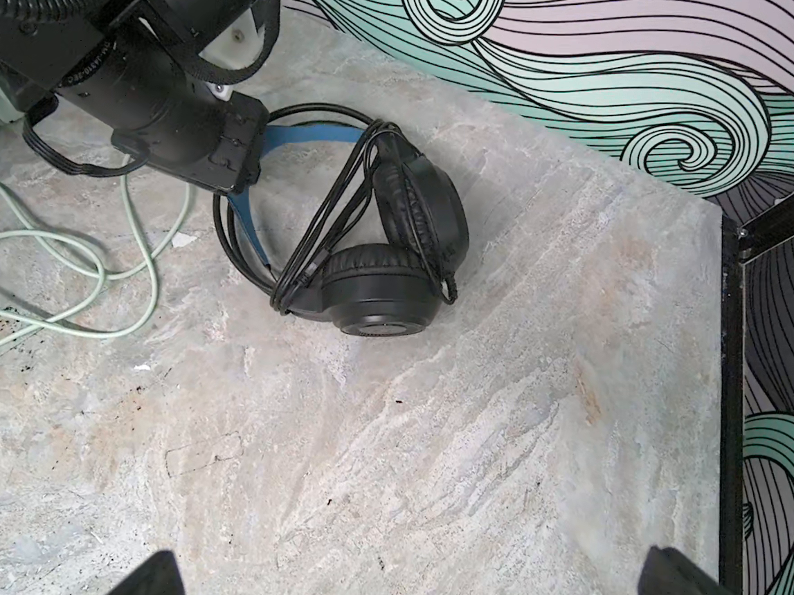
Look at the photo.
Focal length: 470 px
Sideways move to line up with the black headphones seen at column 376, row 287, please.
Answer: Left 2.2 cm.
From the fingertips, how far forward (along the gripper axis) is the black headphones?
Answer: 26.2 cm.
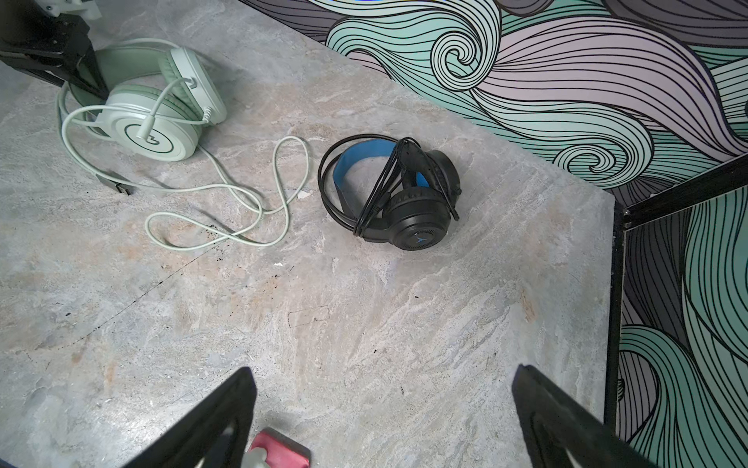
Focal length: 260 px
Sideways move to line up with the black headphones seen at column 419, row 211, please.
Answer: Right 5.0 cm.
From the fingertips, how far forward (along the gripper axis) is the black headphones?
Answer: 26.2 cm.
